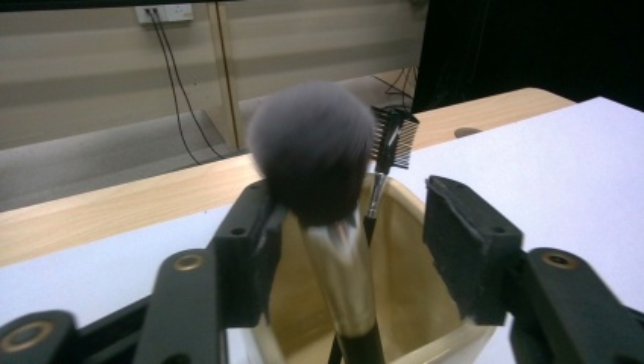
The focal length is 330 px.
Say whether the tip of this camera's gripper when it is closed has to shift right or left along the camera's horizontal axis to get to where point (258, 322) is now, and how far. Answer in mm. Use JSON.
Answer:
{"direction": "left", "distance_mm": 24}

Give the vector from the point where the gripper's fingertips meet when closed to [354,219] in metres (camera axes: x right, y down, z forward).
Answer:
(0.001, 0.005, -0.003)

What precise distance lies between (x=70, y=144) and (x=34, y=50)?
1.564ft

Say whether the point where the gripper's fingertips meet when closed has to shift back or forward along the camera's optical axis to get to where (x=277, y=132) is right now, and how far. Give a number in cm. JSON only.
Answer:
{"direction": "back", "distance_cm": 2.2}

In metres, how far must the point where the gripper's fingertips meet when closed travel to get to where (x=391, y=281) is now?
0.078

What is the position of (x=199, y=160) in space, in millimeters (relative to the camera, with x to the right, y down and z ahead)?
(-544, -99, 1457)

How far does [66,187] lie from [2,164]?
0.235 meters

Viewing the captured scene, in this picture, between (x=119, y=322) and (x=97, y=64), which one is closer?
(x=119, y=322)

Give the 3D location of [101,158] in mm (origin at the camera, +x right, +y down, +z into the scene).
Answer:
(-918, -99, 1356)

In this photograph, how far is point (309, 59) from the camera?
1.476m

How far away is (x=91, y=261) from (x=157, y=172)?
125.1 cm

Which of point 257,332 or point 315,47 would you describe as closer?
point 257,332

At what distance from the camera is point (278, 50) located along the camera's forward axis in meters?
1.378

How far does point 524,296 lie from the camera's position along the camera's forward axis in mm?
66

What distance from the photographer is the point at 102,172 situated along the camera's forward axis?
1335mm

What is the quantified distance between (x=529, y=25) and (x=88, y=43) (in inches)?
55.73

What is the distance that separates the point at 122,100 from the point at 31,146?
1.078 feet

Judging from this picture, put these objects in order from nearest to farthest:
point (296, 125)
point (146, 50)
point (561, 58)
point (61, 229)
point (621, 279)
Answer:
1. point (296, 125)
2. point (621, 279)
3. point (61, 229)
4. point (561, 58)
5. point (146, 50)

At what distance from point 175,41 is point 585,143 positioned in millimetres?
1203

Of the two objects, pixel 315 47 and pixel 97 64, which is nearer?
pixel 97 64

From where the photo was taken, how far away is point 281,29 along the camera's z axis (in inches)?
52.57

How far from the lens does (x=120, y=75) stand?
3.641 ft

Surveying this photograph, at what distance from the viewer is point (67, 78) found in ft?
3.413

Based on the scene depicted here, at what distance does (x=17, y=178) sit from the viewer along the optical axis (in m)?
1.238

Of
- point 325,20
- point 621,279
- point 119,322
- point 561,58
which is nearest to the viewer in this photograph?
point 119,322

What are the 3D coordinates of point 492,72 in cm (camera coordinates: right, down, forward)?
(65.9, -42.7, 126.8)

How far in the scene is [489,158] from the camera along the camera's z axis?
0.363 metres
